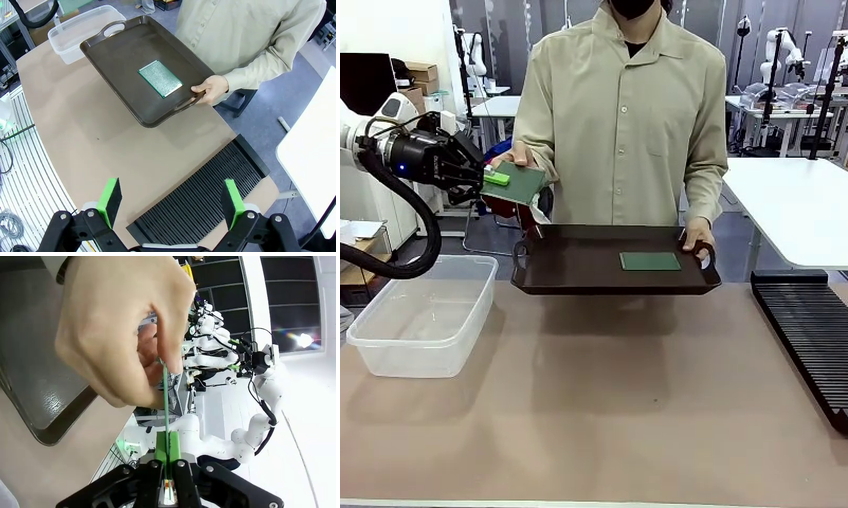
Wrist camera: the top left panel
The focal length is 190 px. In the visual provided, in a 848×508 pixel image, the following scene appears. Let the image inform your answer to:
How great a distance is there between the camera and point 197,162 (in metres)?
0.622

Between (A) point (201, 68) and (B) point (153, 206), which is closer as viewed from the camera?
(B) point (153, 206)

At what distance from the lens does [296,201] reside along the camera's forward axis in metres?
1.530

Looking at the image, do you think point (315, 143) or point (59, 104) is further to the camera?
point (315, 143)

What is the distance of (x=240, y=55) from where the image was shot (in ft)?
1.977

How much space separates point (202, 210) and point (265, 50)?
1.897 ft

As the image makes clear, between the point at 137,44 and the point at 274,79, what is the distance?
202.8cm

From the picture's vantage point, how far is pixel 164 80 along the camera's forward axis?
1.791 feet

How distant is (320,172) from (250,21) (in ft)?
2.381

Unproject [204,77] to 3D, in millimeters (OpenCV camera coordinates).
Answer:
(120, -175, 585)

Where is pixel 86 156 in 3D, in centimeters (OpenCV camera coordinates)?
(-26.9, 8.3, 57.9)

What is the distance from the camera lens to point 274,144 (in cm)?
169.3

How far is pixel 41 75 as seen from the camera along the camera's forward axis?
65.8cm

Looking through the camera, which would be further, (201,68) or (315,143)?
(315,143)

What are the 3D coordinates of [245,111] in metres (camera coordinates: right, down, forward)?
(0.781, -0.195, 1.775)

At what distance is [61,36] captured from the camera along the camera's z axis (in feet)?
2.284

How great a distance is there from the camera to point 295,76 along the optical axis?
2.122m

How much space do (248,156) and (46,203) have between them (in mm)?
796

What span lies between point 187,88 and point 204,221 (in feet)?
1.357

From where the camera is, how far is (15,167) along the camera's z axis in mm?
635

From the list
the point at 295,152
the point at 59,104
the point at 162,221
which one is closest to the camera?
the point at 162,221

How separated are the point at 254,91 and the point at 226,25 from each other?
962 millimetres

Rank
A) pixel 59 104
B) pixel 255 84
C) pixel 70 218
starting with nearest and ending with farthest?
pixel 70 218, pixel 255 84, pixel 59 104
